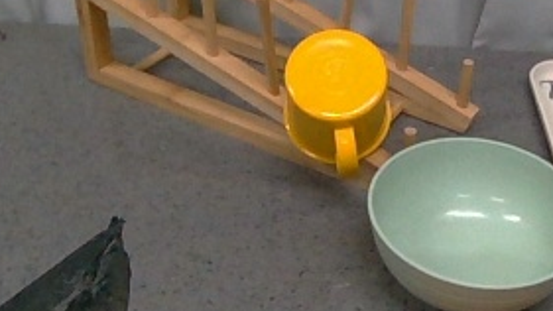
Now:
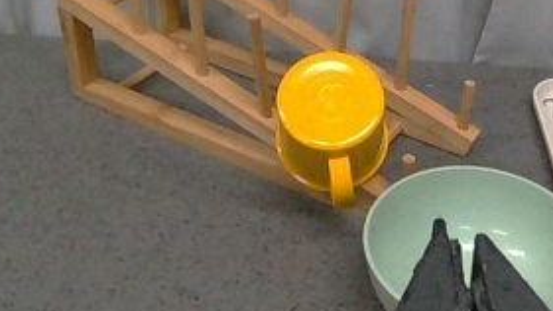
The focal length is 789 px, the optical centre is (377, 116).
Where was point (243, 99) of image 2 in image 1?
[251, 77]
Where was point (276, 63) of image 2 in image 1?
[284, 48]
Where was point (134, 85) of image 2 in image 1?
[148, 68]
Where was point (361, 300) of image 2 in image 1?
[365, 264]
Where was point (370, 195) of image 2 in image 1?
[373, 167]
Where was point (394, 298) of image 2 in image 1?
[398, 257]
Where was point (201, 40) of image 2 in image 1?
[212, 24]
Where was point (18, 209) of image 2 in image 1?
[39, 183]
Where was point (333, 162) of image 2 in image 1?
[339, 133]
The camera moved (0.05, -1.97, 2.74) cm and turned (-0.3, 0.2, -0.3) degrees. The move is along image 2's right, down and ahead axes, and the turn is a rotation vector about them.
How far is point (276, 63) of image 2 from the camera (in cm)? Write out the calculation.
In image 1: (284, 48)
Lens distortion: small
Without the rotation = (284, 48) rotated by (0.3, -0.2, 0.3) degrees = (282, 43)
Parallax in y = 43 − 63 = -20 px
Pixels from centre = 43 − 116 = -73 px
Depth = (focal length × move down − pixels from centre × move ahead) ÷ parallax = (789 × (-1.97) − (-73) × 2.74) ÷ (-20) = (-1554.33 − (-200.02)) ÷ (-20) = -1354.31 ÷ (-20) = 67.7 cm
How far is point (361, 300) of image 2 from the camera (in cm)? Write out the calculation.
In image 1: (365, 264)
Lens distortion: small
Without the rotation = (365, 264) rotated by (0.3, -0.2, 0.3) degrees = (361, 260)
Parallax in y = 260 − 300 = -40 px
Pixels from centre = 260 − 116 = 144 px
Depth = (focal length × move down − pixels from centre × move ahead) ÷ parallax = (789 × (-1.97) − 144 × 2.74) ÷ (-40) = (-1554.33 − 394.56) ÷ (-40) = -1948.89 ÷ (-40) = 48.7 cm
